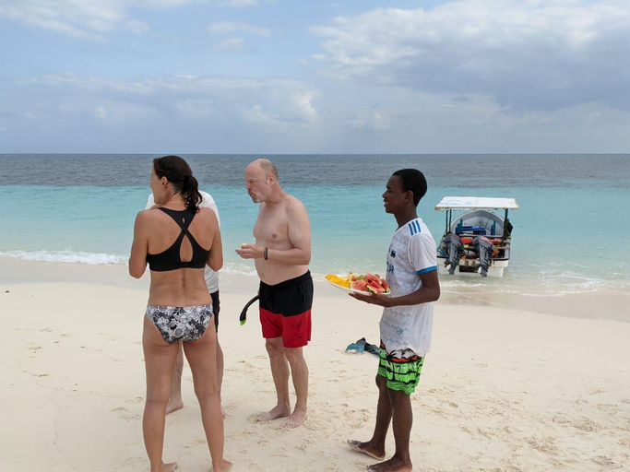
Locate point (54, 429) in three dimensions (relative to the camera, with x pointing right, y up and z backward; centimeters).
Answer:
(-200, -148, -412)

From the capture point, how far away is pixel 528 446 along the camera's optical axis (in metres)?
4.16

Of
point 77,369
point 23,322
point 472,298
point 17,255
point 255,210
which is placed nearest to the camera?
point 77,369

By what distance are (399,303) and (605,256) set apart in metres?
14.4

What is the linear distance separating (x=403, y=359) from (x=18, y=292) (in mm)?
8331

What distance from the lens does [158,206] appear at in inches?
127

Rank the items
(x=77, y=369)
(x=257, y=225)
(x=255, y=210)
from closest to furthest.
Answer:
(x=257, y=225) → (x=77, y=369) → (x=255, y=210)

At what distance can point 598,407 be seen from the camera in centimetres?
506

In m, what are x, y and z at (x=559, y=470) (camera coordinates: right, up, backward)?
(1.76, -1.69, -3.81)

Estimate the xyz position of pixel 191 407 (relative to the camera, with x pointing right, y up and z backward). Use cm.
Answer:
(-108, -149, -465)

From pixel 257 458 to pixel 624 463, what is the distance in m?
2.75

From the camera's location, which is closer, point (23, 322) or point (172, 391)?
point (172, 391)

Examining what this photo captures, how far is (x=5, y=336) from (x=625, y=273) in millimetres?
13189

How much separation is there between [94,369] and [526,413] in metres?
4.22

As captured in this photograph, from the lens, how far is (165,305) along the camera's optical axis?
3.18m

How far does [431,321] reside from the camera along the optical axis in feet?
11.6

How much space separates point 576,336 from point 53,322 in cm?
754

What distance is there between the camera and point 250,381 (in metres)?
5.35

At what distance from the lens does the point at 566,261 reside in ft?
48.3

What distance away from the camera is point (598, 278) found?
12.5m

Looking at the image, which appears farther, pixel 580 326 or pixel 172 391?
pixel 580 326

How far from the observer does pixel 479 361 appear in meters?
6.39

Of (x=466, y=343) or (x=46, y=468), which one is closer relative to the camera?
(x=46, y=468)
